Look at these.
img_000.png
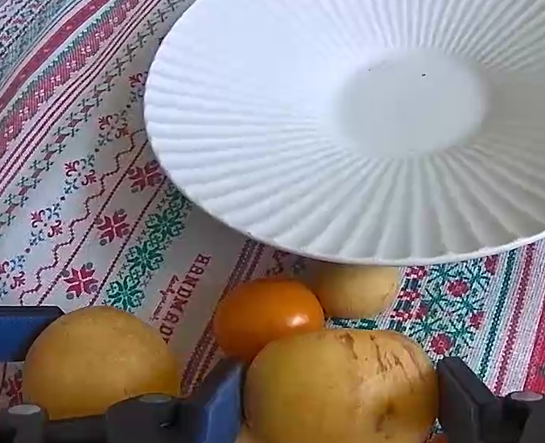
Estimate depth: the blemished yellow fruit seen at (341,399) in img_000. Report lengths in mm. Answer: 141 millimeters.
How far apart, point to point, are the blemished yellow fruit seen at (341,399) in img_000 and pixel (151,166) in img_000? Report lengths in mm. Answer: 167 millimeters.
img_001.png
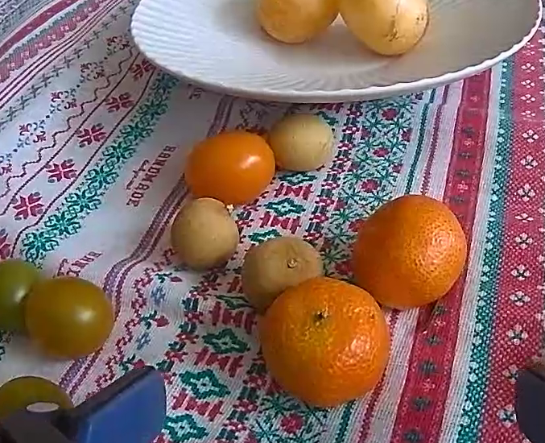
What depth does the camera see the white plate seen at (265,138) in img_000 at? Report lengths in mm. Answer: 238 millimeters.
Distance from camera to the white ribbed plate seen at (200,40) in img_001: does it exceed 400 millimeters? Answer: No.
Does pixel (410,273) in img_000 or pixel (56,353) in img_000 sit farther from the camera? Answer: Pixel (410,273) in img_000.
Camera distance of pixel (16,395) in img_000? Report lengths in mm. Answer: 216 millimeters.
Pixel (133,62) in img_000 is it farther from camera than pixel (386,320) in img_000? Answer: Yes.
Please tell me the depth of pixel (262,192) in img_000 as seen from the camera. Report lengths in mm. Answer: 208 millimeters.
